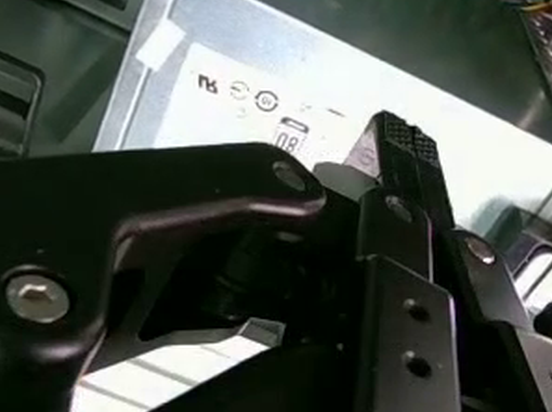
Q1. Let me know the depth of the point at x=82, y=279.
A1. 78 mm

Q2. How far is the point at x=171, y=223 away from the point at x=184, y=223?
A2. 2 mm

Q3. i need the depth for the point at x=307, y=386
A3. 85 mm

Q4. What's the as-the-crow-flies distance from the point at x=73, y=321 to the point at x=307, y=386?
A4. 28 mm

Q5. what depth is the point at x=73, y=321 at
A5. 73 mm

